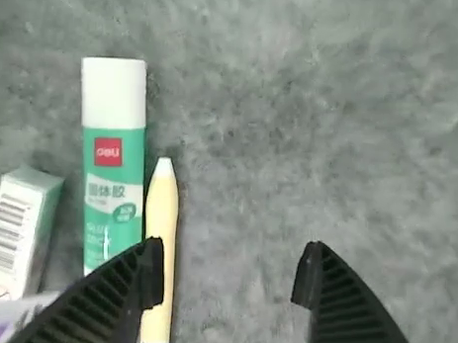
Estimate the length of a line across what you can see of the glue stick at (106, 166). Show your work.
Actual size: about 1.9 cm
Opposite edges: (84, 166), (143, 166)
Apparent size = 143 - 84 = 59 px
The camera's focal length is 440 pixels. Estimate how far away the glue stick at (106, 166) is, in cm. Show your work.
Depth = focal length * actual size / apparent size = 440 * 1.9 / 59 = 14.2 cm
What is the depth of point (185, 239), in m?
0.16
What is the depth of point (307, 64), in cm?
14.9
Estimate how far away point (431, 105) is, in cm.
14.9
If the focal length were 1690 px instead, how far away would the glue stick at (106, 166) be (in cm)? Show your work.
Depth = focal length * actual size / apparent size = 1690 * 1.9 / 59 = 54.4 cm
